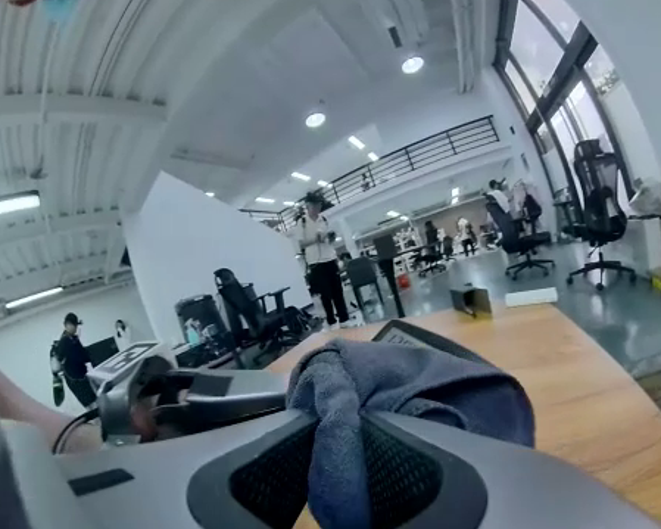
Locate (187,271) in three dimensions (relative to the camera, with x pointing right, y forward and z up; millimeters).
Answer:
(-2193, 3139, -53)

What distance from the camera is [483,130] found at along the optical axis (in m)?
4.928

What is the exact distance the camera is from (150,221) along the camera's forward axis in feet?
9.288

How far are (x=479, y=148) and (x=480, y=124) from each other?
0.718 metres

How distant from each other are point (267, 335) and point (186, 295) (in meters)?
1.669

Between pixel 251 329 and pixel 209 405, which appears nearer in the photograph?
pixel 209 405

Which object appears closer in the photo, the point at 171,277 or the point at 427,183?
the point at 171,277

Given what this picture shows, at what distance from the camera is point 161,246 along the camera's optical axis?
2.879 meters

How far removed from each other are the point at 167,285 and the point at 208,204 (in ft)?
6.505

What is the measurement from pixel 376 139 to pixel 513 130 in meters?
3.828

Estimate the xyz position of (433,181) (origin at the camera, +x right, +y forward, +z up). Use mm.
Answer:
(2818, 5821, 2374)

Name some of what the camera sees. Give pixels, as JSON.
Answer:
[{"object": "cloth", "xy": [379, 385]}]

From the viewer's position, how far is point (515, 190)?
3.898m

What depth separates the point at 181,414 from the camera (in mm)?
111

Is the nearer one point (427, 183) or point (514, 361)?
point (514, 361)

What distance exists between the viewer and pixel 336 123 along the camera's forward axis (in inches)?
241.41

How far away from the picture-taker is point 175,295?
9.258ft

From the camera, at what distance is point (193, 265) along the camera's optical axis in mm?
3283
